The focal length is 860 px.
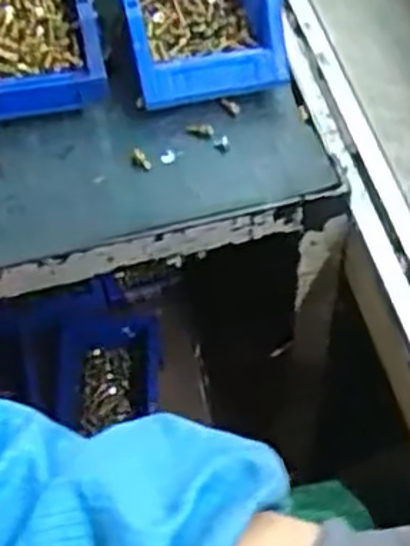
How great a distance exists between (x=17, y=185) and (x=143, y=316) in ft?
1.201

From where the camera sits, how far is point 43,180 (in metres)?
0.614

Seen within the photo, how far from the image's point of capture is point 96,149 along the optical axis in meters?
0.620

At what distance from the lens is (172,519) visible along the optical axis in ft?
1.155

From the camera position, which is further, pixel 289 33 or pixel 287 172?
pixel 289 33

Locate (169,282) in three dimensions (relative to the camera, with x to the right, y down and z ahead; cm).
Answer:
(-3.9, 1.0, 98.4)

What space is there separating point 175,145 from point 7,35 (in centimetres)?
13.7

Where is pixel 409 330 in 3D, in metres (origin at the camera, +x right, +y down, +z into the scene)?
(0.140, 0.040, 0.577)

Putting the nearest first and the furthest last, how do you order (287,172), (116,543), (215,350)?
(116,543), (287,172), (215,350)

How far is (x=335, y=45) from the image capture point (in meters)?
0.716

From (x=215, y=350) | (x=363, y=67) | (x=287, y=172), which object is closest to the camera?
(x=287, y=172)

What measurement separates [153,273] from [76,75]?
0.396 metres

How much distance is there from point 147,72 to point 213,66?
0.047m

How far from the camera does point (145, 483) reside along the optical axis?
1.212ft

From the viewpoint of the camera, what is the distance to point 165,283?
98.2cm

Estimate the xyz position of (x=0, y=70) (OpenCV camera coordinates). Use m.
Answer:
(-0.141, -0.141, 0.617)

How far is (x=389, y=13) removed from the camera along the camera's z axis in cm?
72.4

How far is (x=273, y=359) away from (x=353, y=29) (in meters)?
0.409

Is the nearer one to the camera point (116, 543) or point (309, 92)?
point (116, 543)

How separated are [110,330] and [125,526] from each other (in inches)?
24.12

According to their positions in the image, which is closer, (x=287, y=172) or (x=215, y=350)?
(x=287, y=172)

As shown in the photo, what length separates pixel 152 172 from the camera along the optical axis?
0.615 m

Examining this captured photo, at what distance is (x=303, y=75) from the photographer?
0.681m
